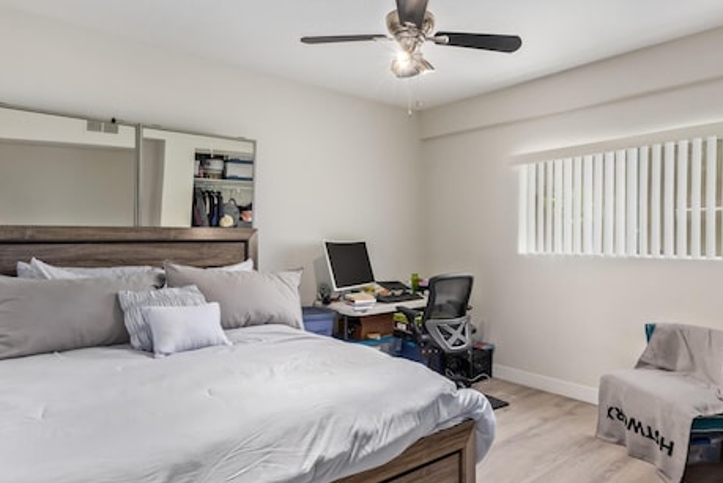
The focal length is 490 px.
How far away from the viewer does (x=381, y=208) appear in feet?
15.5

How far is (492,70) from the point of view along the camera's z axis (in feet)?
12.2

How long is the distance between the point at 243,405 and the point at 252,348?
767 millimetres

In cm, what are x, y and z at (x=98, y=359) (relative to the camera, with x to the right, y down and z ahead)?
(-115, 52, 223)

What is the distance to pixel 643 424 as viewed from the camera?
2640 mm

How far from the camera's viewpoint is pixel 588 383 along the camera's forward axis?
3.63 m

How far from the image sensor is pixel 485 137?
14.5 ft

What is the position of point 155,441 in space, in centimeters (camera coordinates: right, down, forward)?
(-55, 54, 135)

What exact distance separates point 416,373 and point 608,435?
174cm

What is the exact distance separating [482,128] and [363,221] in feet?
4.49

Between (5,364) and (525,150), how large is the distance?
146 inches

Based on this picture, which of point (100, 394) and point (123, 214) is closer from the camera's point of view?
point (100, 394)

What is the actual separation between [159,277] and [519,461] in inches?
91.4

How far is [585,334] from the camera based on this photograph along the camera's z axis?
12.0ft

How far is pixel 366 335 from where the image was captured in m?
3.90

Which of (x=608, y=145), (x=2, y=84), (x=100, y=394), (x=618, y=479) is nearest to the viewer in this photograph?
(x=100, y=394)

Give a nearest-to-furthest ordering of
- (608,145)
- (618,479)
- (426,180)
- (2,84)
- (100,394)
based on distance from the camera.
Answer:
(100,394)
(618,479)
(2,84)
(608,145)
(426,180)

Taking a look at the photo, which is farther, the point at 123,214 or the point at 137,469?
the point at 123,214

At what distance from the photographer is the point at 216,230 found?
360cm

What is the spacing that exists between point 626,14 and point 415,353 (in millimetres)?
2808

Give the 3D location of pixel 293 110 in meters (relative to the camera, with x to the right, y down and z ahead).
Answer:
(-0.55, -1.07, 4.13)

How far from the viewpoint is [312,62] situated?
365 centimetres

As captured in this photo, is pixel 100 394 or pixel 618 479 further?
pixel 618 479
